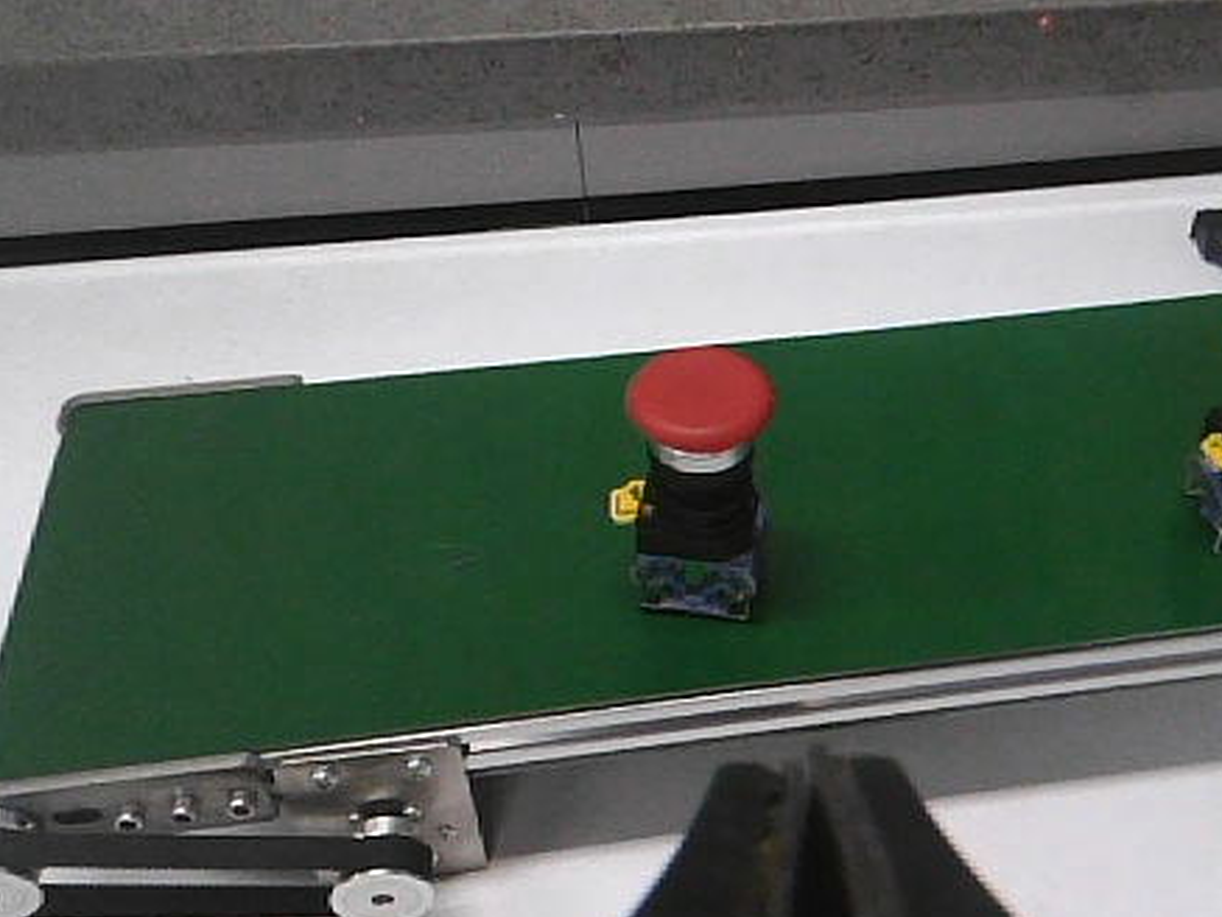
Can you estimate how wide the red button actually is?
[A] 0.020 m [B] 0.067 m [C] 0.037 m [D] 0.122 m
C
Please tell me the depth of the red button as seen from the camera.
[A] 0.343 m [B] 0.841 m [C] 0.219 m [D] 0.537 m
A
